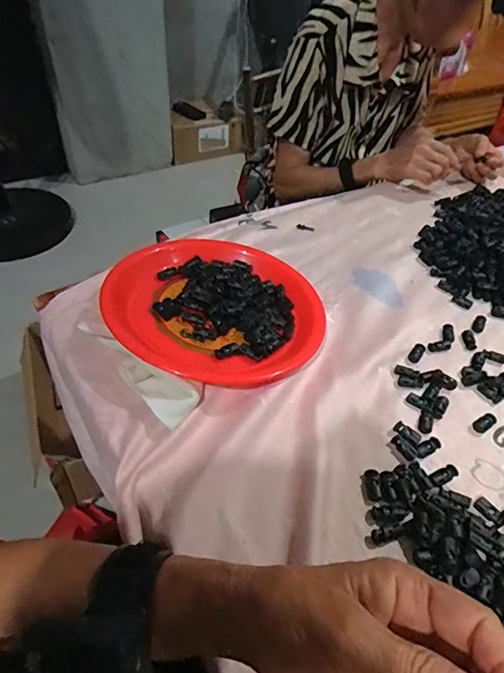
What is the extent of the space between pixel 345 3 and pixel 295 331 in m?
0.631

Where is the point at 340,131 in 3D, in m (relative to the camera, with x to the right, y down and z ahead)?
(0.184, -0.425, 0.879)

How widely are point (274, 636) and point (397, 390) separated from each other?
1.045ft

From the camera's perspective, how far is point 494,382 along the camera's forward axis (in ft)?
1.564

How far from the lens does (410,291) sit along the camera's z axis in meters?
0.594

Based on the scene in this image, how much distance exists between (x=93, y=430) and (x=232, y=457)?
5.70 inches

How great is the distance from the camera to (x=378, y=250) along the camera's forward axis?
0.647m

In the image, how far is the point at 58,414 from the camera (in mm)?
974

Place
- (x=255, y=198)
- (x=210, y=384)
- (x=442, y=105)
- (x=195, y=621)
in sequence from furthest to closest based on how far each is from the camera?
(x=442, y=105)
(x=255, y=198)
(x=210, y=384)
(x=195, y=621)

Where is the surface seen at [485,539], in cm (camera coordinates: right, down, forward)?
(19.4, 16.9, 35.3)

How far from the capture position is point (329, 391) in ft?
1.508

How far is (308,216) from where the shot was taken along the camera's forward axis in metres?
0.699

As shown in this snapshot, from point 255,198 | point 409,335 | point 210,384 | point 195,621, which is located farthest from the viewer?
point 255,198

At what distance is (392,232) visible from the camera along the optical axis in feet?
2.250

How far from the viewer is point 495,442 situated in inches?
17.28

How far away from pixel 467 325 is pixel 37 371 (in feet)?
2.853

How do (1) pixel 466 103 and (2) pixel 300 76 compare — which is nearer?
(2) pixel 300 76

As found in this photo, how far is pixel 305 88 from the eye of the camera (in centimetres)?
80.5

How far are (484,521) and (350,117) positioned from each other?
0.782 m

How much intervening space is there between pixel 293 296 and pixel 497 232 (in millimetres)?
325

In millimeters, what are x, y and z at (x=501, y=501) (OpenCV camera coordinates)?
(232, 154, 395)

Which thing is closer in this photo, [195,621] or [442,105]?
[195,621]

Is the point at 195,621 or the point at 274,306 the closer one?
the point at 195,621
